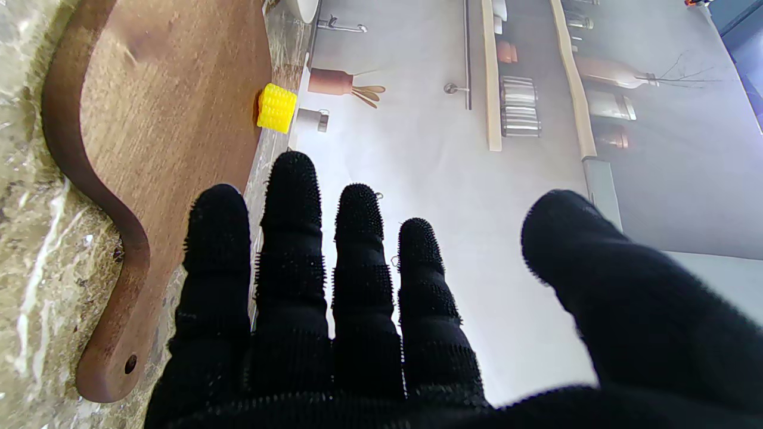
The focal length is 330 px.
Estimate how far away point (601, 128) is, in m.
0.714
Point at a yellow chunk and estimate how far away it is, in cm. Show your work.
Location: (276, 99)
Endpoints: (270, 128), (281, 88)
Size in pixels = sqrt((281 - 270)**2 + (128 - 88)**2) = 41 px
Real size ~ 4.4 cm
Distance = focal length * real size / size in pixels = 330 * 4.4 / 41 = 35.4 cm
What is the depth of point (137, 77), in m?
0.158
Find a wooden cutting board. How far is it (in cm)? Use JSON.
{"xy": [157, 78], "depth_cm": 17.5}
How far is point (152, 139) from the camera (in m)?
0.178
